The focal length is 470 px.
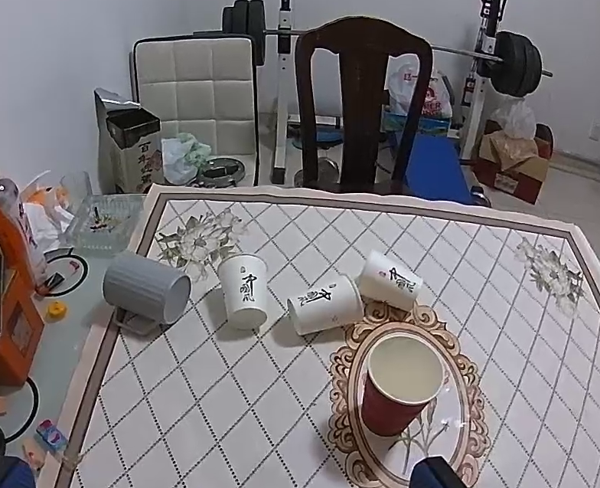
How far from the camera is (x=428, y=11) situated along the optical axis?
7.268ft

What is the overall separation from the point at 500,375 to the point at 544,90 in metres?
2.490

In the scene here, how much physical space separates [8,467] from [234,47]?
1523mm

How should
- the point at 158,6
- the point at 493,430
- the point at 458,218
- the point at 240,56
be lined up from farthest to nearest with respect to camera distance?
the point at 158,6 → the point at 240,56 → the point at 458,218 → the point at 493,430

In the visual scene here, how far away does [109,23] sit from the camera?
1227 mm

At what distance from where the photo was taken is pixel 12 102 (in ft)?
2.544

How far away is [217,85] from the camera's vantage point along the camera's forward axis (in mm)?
1493

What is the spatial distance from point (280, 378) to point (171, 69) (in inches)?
48.01

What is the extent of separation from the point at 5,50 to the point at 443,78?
7.314ft

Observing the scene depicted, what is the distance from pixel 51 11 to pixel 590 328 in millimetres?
1263

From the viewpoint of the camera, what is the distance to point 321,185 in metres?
1.575

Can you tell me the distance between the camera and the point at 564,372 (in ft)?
2.066

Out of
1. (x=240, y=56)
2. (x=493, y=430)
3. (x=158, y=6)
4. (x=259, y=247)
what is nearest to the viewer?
(x=493, y=430)

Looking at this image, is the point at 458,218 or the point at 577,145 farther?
the point at 577,145

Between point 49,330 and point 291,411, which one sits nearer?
point 291,411

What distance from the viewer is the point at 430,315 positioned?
695 millimetres

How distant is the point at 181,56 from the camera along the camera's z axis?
144.1 cm

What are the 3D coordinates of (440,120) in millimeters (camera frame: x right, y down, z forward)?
(704, -621, 2215)

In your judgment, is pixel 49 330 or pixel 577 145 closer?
pixel 49 330

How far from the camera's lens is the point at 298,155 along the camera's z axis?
2.455 m

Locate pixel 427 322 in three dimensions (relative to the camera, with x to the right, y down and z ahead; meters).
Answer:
(0.193, 0.112, 0.683)

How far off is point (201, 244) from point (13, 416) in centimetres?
41.0

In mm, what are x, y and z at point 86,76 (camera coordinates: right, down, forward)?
(-543, -469, 1109)
